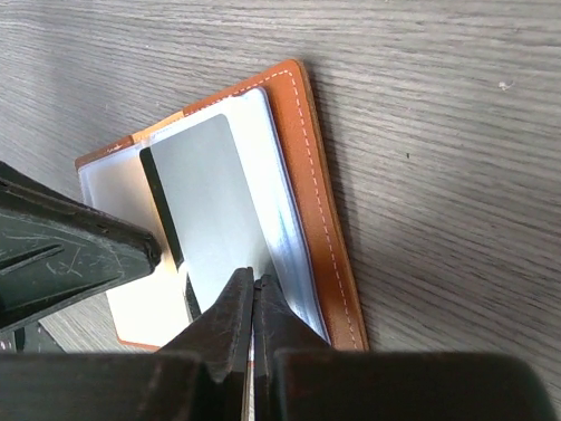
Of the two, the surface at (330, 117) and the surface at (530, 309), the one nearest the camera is the surface at (530, 309).
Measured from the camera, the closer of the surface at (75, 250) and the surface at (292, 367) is the surface at (292, 367).
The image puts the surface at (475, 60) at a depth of 103 millimetres.
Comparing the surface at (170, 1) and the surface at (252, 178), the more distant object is the surface at (170, 1).
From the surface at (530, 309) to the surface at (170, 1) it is 158 millimetres.
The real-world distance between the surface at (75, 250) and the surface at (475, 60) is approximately 149 millimetres.
